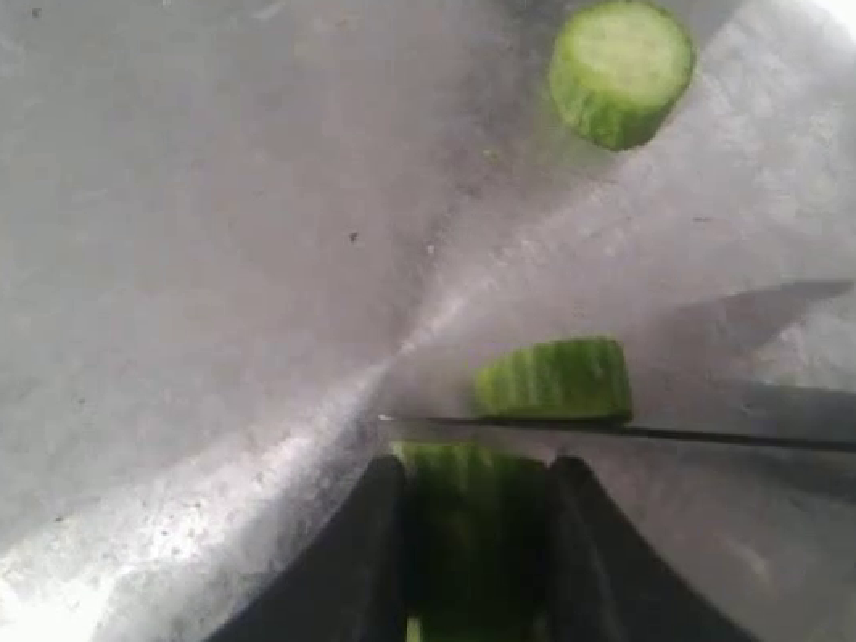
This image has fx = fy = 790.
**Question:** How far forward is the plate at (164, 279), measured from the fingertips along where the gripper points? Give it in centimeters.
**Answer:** About 3.3 centimeters, forward only.

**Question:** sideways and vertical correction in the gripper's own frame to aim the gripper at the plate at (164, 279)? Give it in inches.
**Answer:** Go 2.2 inches to the left and 1.1 inches up.

